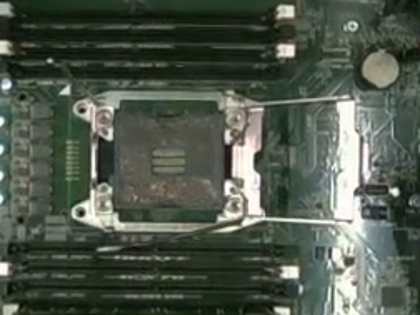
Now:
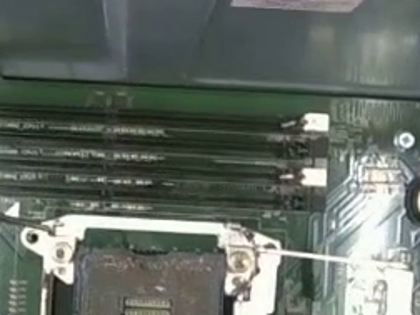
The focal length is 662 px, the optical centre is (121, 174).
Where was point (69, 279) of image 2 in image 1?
[110, 137]
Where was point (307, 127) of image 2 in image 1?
[279, 16]
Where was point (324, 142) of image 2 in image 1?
[292, 27]
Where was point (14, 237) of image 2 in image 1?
[68, 109]
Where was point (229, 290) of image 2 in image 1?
[227, 141]
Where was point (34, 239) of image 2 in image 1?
[83, 110]
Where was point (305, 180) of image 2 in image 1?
[280, 53]
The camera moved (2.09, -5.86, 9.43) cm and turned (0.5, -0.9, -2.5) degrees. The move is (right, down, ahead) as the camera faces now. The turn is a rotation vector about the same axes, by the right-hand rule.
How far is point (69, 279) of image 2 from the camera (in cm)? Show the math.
Match in image 1: (110, 137)
Lens distortion: small
Corrected for the turn = (110, 137) rotated by (-0.5, 0.9, 2.5) degrees = (122, 143)
Shift in y = 143 - 279 = -136 px
Pixels from centre = 143 - 174 = -31 px
Depth = (focal length × move down - pixels from centre × move ahead) / shift = (662 × (-5.86) - (-31) × 9.43) / (-136) = (-3879.32 - (-292.33)) / (-136) = -3586.99 / (-136) = 26.4 cm
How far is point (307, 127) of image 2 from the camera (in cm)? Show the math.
Match in image 1: (279, 16)
Lens distortion: small
Corrected for the turn = (279, 16) rotated by (-0.5, 0.9, 2.5) degrees = (296, 29)
Shift in y = 29 - 127 = -98 px
Pixels from centre = 29 - 174 = -145 px
Depth = (focal length × move down - pixels from centre × move ahead) / shift = (662 × (-5.86) - (-145) × 9.43) / (-98) = (-3879.32 - (-1367.35)) / (-98) = -2511.97 / (-98) = 25.6 cm
